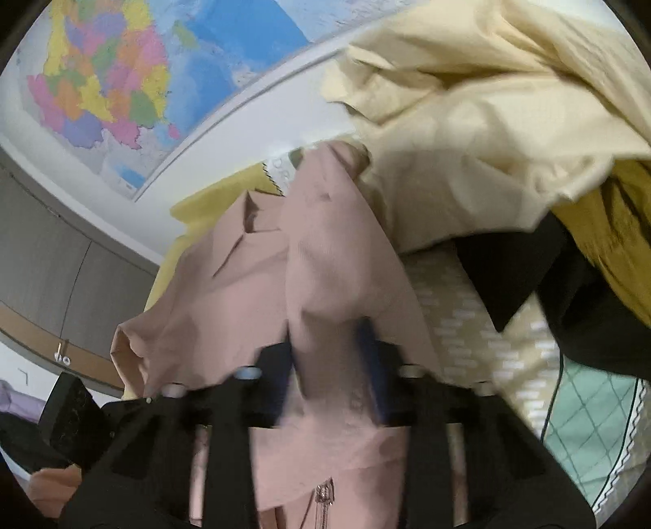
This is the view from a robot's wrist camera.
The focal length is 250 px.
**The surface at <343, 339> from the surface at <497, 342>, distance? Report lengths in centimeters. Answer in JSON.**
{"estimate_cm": 10.2}

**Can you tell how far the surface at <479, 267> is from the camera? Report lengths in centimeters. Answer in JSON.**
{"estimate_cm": 14.5}

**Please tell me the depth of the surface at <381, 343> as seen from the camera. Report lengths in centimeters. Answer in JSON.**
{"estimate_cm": 9.3}

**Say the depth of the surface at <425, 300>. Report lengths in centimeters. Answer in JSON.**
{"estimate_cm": 17.0}

